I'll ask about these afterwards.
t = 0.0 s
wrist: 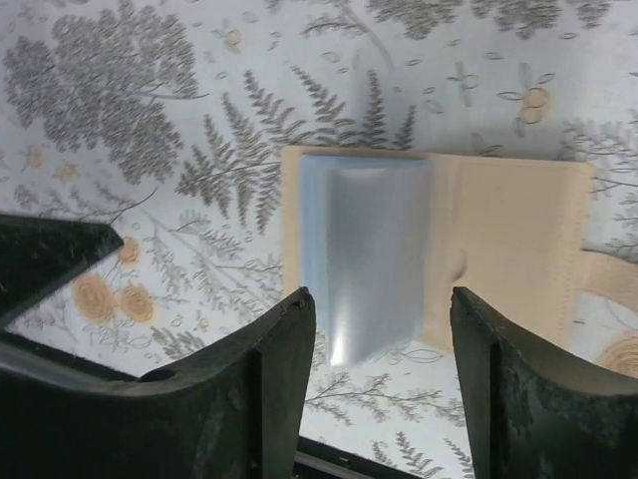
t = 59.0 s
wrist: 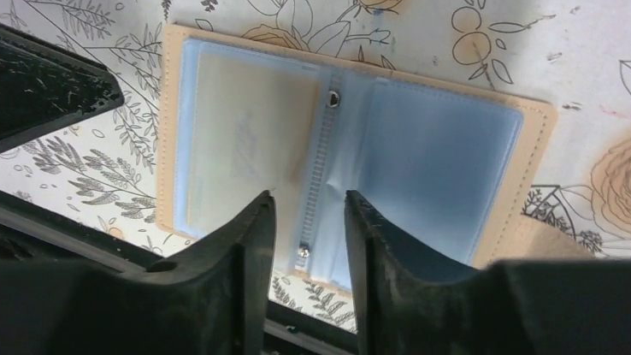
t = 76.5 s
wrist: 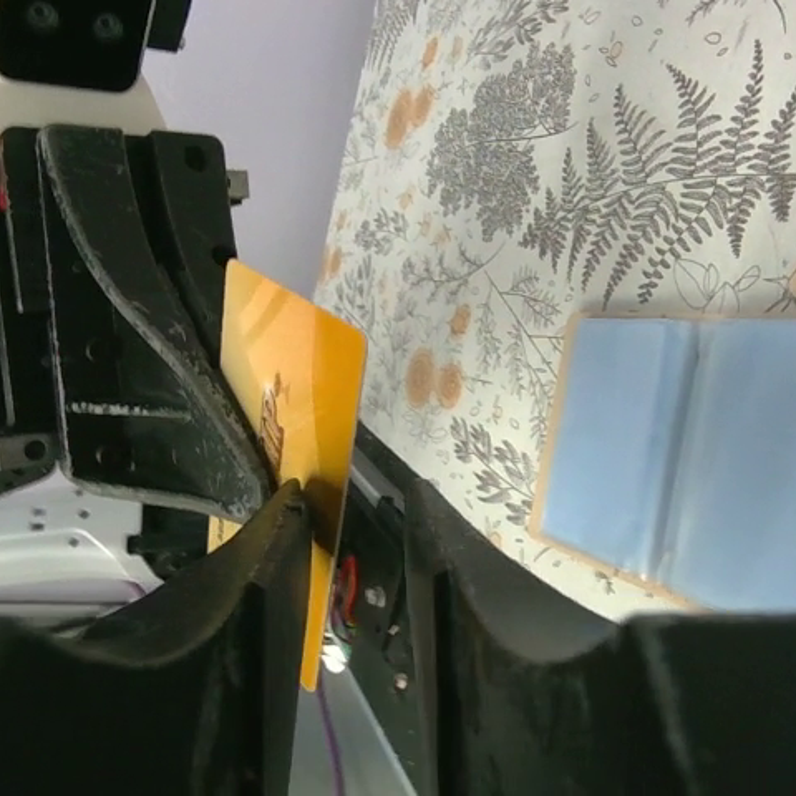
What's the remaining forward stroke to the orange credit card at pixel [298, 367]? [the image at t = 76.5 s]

1.6 cm

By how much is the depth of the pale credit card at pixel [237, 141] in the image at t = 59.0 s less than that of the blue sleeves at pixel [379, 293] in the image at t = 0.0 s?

6.0 cm

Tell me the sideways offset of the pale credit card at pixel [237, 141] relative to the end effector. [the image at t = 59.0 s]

Left by 3.3 cm

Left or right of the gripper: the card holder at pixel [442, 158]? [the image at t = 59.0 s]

Right

